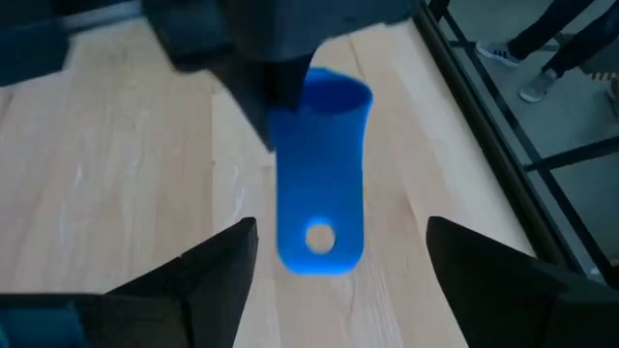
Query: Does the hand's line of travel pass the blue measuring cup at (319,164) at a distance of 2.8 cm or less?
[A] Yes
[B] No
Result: A
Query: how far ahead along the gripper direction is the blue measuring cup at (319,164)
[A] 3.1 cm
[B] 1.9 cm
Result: A
